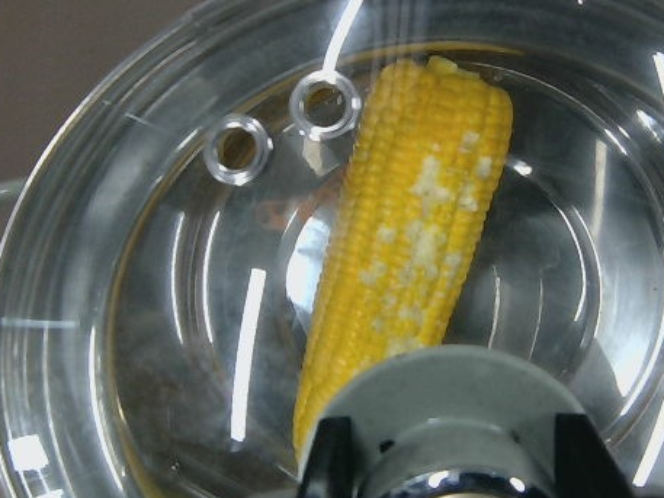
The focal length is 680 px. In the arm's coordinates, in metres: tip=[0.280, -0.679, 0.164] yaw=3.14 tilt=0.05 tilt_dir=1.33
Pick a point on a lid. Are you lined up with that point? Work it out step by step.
Lid: at (632, 237)
Where the gripper would land: (452, 452)
Gap right in the image ≈ 0.076 m
Gap up in the image ≈ 0.029 m
Image right, in the arm's axes = (cos(yaw), sin(yaw)) = (cos(3.14), sin(3.14)) = (-1.000, 0.002)
Image up, in the arm's axes = (-sin(yaw), cos(yaw)) = (-0.002, -1.000)
Move = gap right × image right + gap up × image up = 0.076 × (-1.000, 0.002) + 0.029 × (-0.002, -1.000) = (-0.076, -0.029) m
Goal = tip + move = (0.280, -0.679) + (-0.076, -0.029) = (0.204, -0.708) m
Distance to move = √((-0.076)² + (-0.029)²) = 0.081 m
Lined up (within 0.02 m)? 0.081 ≥ 0.02, so no
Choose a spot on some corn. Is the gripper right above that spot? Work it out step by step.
Corn: at (406, 251)
Where the gripper would land: (452, 452)
Gap right in the image ≈ -0.011 m
Gap up in the image ≈ 0.033 m
Image right, in the arm's axes = (cos(yaw), sin(yaw)) = (cos(3.14), sin(3.14)) = (-1.000, 0.002)
Image up, in the arm's axes = (-sin(yaw), cos(yaw)) = (-0.002, -1.000)
Move = gap right × image right + gap up × image up = -0.011 × (-1.000, 0.002) + 0.033 × (-0.002, -1.000) = (0.011, -0.033) m
Goal = tip + move = (0.280, -0.679) + (0.011, -0.033) = (0.291, -0.712) m
Distance to move = √(0.011² + (-0.033)²) = 0.035 m
Lined up (within 0.02 m)? 0.035 ≥ 0.02, so no
